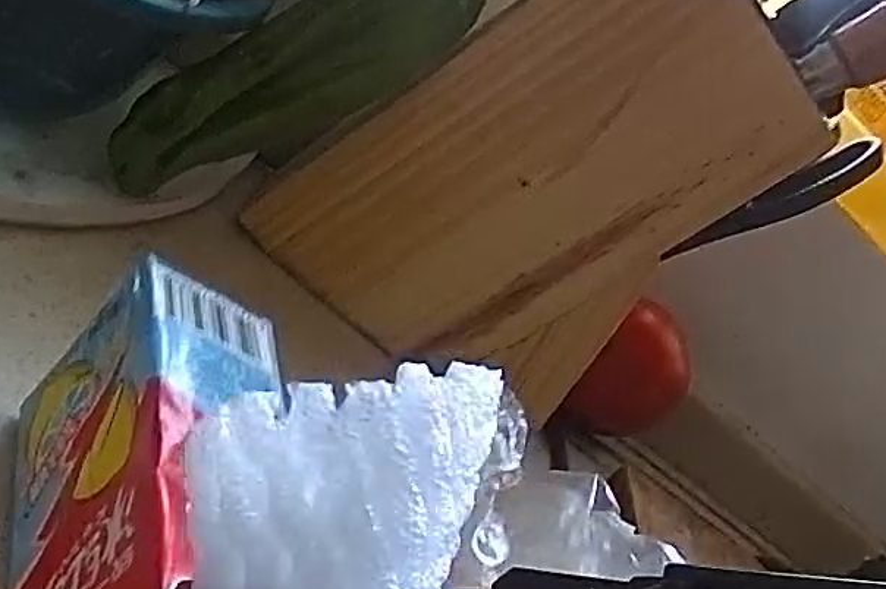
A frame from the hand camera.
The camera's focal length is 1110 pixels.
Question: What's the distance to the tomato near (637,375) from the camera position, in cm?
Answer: 49 cm

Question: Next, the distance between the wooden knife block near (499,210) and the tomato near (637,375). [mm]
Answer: 124 mm

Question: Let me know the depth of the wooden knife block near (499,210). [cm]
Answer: 41 cm

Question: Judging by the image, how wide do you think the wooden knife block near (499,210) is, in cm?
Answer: 12 cm

